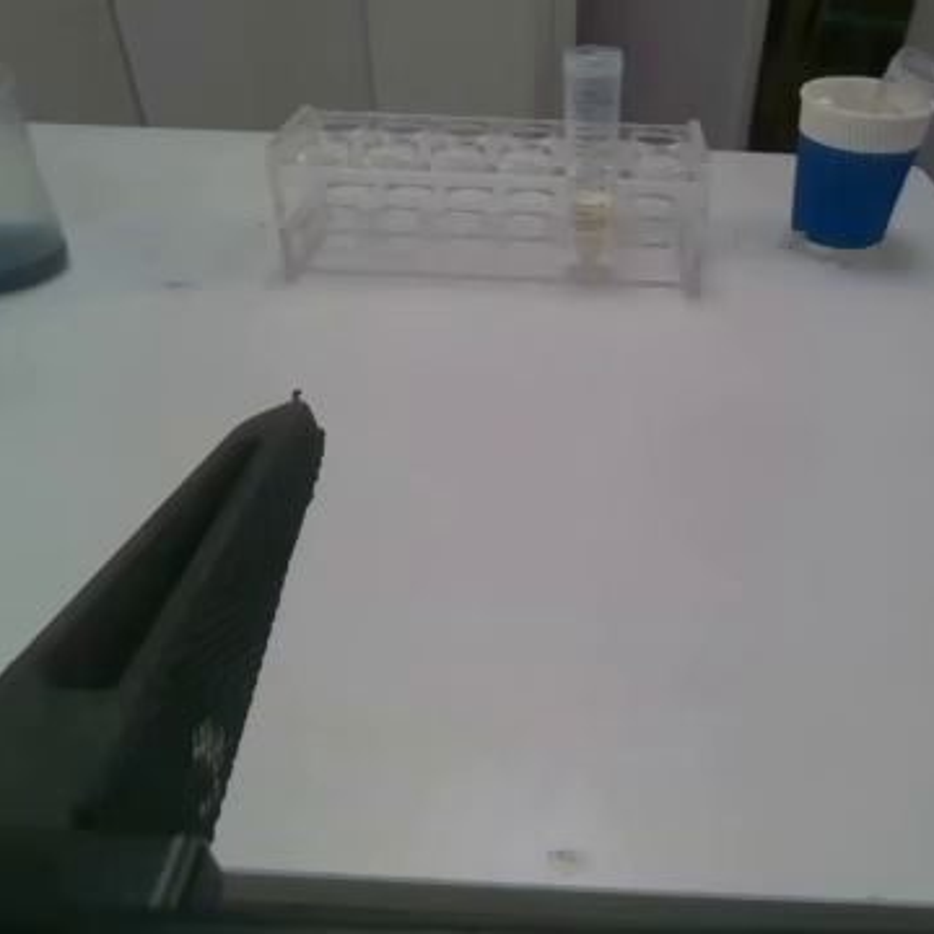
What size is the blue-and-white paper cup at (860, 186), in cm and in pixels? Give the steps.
Actual size: about 9.9 cm
Endpoints: (855, 247), (870, 79)
Apparent size = sqrt((870 - 855)^2 + (247 - 79)^2) = 169 px
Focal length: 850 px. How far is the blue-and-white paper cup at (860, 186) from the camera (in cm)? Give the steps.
Distance from the camera = focal length * actual size / apparent size = 850 * 9.9 / 169 = 49.8 cm
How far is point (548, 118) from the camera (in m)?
1.097
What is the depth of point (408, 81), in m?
1.255
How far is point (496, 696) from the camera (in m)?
0.270
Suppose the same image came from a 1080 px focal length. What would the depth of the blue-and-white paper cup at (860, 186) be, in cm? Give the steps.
Distance from the camera = focal length * actual size / apparent size = 1080 * 9.9 / 169 = 63.3 cm
